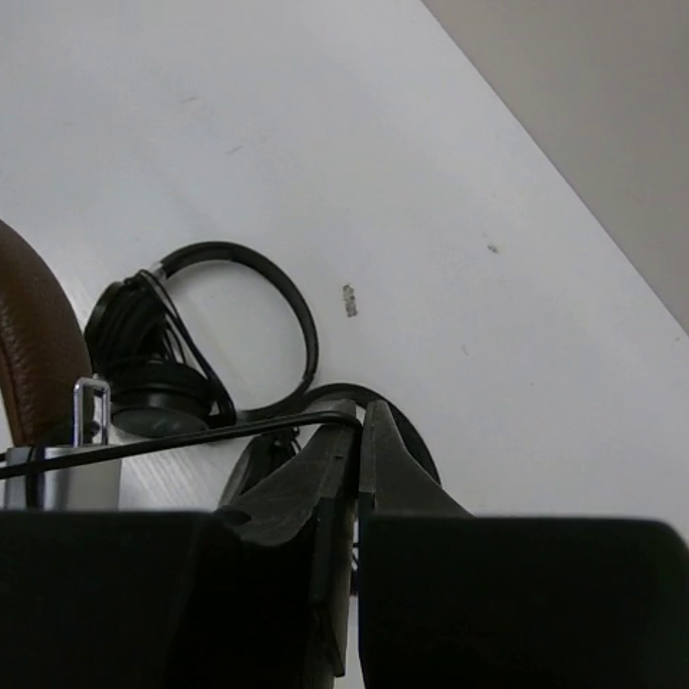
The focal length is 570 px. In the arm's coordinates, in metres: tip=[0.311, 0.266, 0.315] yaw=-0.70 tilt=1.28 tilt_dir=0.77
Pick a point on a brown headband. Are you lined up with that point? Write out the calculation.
Brown headband: pixel (19, 307)
Where the gripper would land if lowered vertically: (250, 516)
Offset right in the image ≈ -0.088 m
Offset up in the image ≈ 0.020 m
Image right, in the arm's axes = (cos(yaw), sin(yaw)) = (cos(-0.70), sin(-0.70)) = (0.765, -0.644)
Image up, in the arm's axes = (-sin(yaw), cos(yaw)) = (0.644, 0.765)
Move = offset right × image right + offset up × image up = -0.088 × (0.765, -0.644) + 0.020 × (0.644, 0.765) = (-0.054, 0.072) m
New position = tip + move = (0.311, 0.266) + (-0.054, 0.072) = (0.257, 0.338) m
Length of the move = √((-0.054)² + 0.072²) = 0.090 m
Lined up (within 0.02 m)? 0.090 ≥ 0.02, so no
